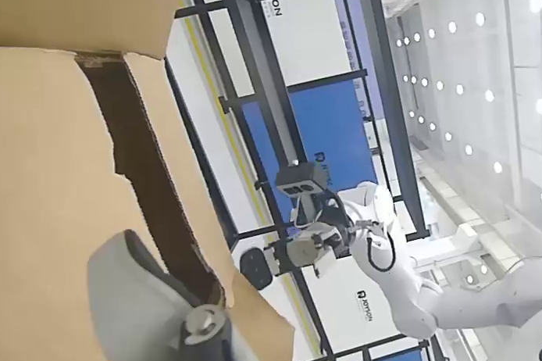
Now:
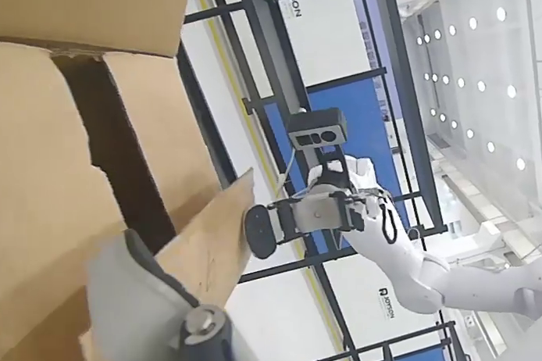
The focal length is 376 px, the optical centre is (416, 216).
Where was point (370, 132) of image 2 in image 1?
[352, 135]
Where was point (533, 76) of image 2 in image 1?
[510, 81]
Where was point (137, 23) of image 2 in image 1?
[129, 29]
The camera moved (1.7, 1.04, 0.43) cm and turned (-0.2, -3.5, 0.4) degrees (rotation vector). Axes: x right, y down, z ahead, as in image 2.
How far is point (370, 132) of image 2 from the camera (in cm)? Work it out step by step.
In image 1: (352, 135)
Lens distortion: small
With the camera's turn undone = (352, 135) rotated by (0.2, 3.5, -0.4) degrees = (375, 135)
Shift in x = 375 - 370 = 5 px, too small to triangulate
Estimated depth ≈ 316.0 cm
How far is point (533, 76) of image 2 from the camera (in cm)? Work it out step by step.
In image 1: (510, 81)
Lens distortion: small
With the camera's turn undone = (510, 81) rotated by (0.2, 3.5, -0.4) degrees = (534, 76)
Shift in x = 534 - 533 = 1 px, too small to triangulate
Estimated depth ≈ 550.8 cm
